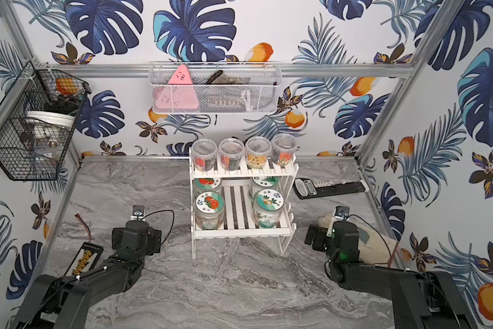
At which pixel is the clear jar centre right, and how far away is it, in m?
(284, 146), 0.798 m
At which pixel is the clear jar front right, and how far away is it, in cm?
(258, 149), 79.4 cm
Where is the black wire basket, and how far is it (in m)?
(38, 133), 0.926 m
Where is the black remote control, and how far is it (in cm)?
(303, 188), 114.5 cm
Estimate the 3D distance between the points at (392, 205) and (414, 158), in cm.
20.3
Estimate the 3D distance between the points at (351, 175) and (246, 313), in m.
0.703
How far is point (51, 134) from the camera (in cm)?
92.4
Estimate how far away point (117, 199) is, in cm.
111.6
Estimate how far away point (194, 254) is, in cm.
94.3
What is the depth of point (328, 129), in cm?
117.2
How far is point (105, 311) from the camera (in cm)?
85.8
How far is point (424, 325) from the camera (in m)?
0.452
